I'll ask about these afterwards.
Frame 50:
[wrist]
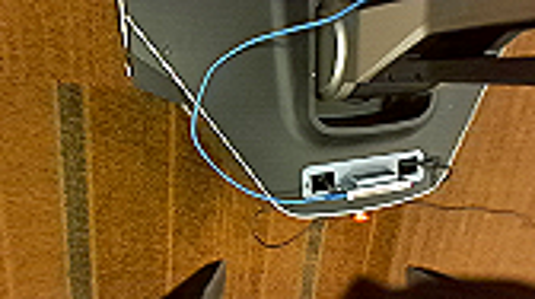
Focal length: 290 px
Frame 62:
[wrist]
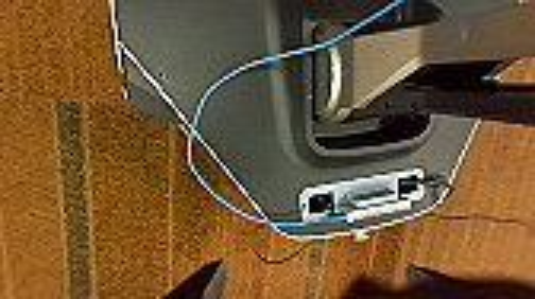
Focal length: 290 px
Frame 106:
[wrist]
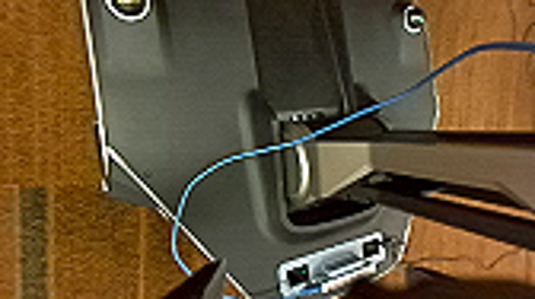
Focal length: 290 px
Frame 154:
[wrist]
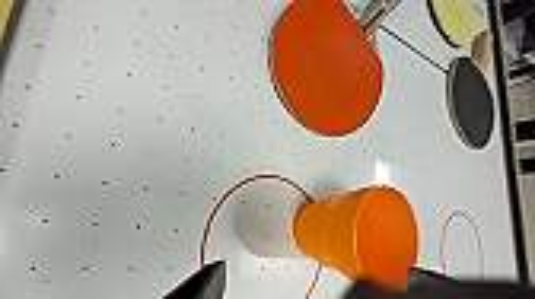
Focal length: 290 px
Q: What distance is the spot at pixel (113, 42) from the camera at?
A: 20.4 centimeters
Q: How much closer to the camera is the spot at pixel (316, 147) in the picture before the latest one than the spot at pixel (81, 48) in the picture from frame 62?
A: 22.3 centimeters
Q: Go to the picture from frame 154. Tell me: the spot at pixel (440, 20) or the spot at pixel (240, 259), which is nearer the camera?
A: the spot at pixel (240, 259)
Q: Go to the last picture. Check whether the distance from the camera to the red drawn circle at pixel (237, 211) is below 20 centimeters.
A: no
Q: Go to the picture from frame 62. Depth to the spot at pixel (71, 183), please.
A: 62.3 centimeters
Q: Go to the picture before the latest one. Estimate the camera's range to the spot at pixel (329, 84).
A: 52.9 centimeters
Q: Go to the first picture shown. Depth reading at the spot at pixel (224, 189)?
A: 73.2 centimeters
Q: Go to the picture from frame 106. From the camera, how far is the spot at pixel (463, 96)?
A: 111.2 centimeters
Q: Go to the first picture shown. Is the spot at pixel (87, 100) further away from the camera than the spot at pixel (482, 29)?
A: yes
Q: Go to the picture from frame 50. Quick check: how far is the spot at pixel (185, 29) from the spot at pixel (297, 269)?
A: 74.8 centimeters
